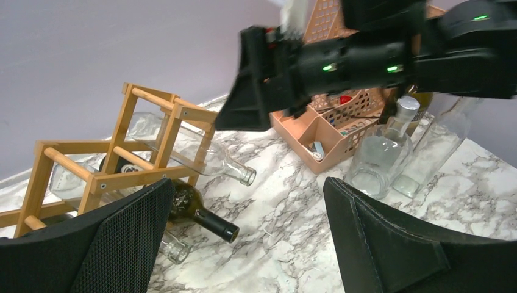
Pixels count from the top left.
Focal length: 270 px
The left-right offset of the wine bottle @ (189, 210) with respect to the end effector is 11.1 cm left.
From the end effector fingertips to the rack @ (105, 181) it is 24.8 cm.
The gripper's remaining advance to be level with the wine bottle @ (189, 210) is 12.5 cm.
